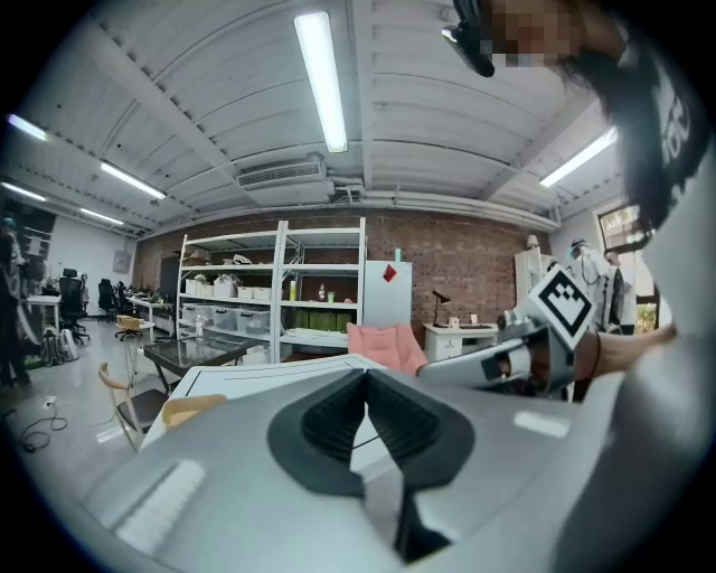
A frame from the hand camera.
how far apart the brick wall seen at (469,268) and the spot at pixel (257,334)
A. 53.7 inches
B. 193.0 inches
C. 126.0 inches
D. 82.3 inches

C

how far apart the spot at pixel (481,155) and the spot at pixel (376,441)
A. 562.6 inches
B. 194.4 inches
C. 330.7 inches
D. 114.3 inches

D

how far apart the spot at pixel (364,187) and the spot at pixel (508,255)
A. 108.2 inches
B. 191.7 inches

A

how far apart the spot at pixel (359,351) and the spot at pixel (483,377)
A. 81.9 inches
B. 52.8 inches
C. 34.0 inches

B

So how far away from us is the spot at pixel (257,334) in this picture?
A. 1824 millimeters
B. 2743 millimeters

A

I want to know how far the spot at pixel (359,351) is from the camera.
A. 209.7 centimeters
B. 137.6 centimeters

B

